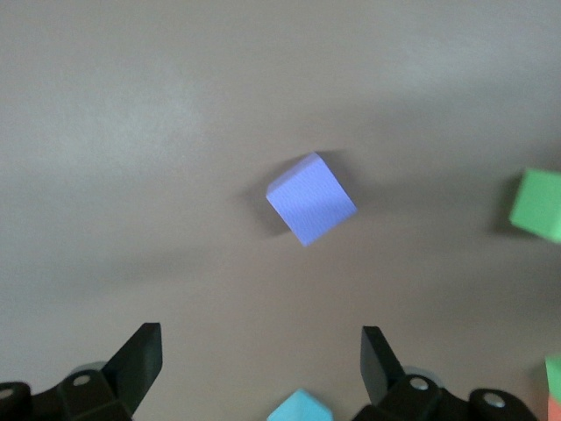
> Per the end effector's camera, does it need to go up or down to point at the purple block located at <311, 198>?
Up.
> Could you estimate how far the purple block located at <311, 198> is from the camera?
30.5cm.
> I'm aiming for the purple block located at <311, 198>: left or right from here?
Right.
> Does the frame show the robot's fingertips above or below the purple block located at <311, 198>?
Below.
